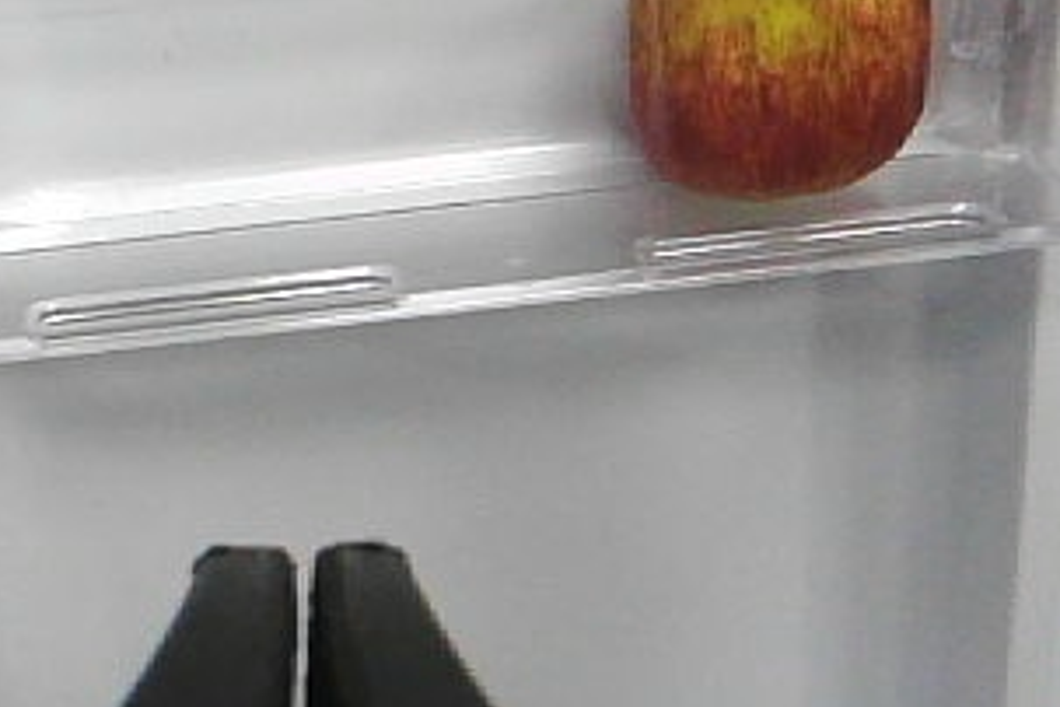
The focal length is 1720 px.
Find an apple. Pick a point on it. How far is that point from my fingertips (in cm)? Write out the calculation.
Where the fingertips would meet: at (310, 664), depth ≈ 12.0 cm
Apple: at (778, 40), depth ≈ 36.9 cm
Forward = object depth − fingertip depth = 36.9 − 12.0 = 24.9 cm
Right of the fingertips ≈ 10.0 cm
Down from the fingertips ≈ -7.2 cm
Total distance = √(forward² + right² + down²) = √(24.9² + 10.0² + (-7.2)²) = 27.8 cm
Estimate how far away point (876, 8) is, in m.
0.366
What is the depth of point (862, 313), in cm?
46.5
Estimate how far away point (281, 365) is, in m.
0.452
